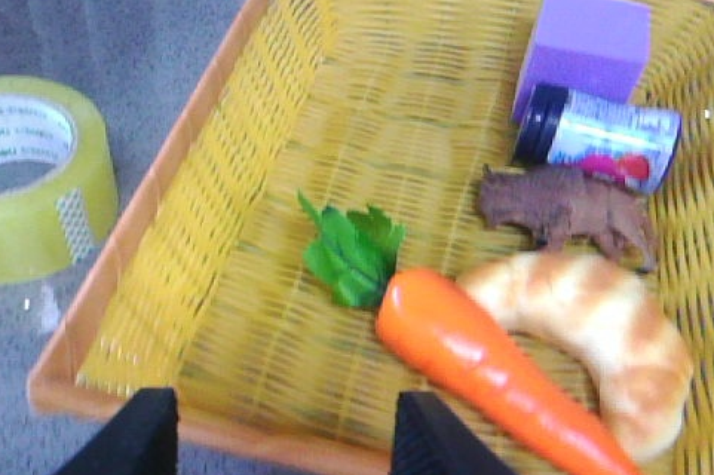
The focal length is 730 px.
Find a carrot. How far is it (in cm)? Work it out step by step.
Position in the image: (431, 322)
Edge pixels: (447, 389), (503, 330)
Apparent span = √((503 − 447)² + (389 − 330)²) = 81 px
Actual span ≈ 3.5 cm
Depth = focal length × actual span ÷ apparent span = 730 × 3.5 ÷ 81 = 31.5 cm
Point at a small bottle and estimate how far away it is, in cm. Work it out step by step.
Position in the image: (622, 144)
Edge pixels: (588, 172), (608, 99)
Apparent span = √((608 − 588)² + (172 − 99)²) = 76 px
Actual span ≈ 4.1 cm
Depth = focal length × actual span ÷ apparent span = 730 × 4.1 ÷ 76 = 39.4 cm
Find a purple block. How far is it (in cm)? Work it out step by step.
Position in the image: (590, 45)
Edge pixels: (527, 51), (640, 74)
Apparent span = √((640 − 527)² + (74 − 51)²) = 115 px
Actual span ≈ 6.1 cm
Depth = focal length × actual span ÷ apparent span = 730 × 6.1 ÷ 115 = 38.7 cm
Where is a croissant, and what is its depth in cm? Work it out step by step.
Position in the image: (579, 303)
Edge pixels: (521, 252), (682, 414)
Apparent span = √((682 − 521)² + (414 − 252)²) = 228 px
Actual span ≈ 9.4 cm
Depth = focal length × actual span ÷ apparent span = 730 × 9.4 ÷ 228 = 30.1 cm
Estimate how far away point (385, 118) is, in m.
0.446
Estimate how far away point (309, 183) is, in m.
0.406
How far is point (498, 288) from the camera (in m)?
0.332
